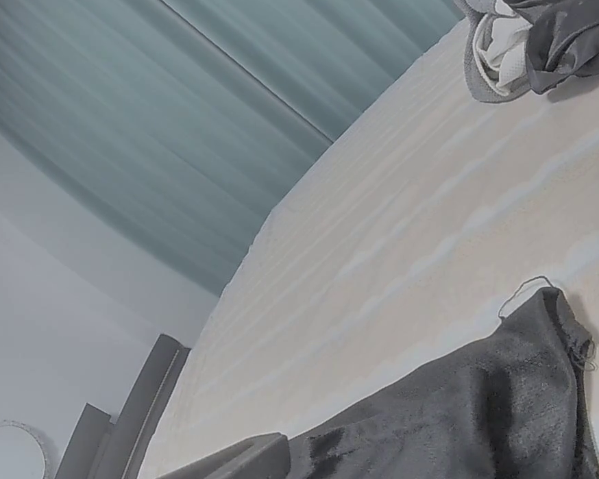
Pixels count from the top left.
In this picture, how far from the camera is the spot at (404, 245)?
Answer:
28.5 cm.
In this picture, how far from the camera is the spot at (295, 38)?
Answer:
145.4 cm.
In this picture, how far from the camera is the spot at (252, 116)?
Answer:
175.5 cm.
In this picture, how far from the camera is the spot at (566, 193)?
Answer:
14.9 cm.
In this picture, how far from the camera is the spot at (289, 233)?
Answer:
84.5 cm.
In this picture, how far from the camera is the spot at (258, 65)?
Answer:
158.3 cm.
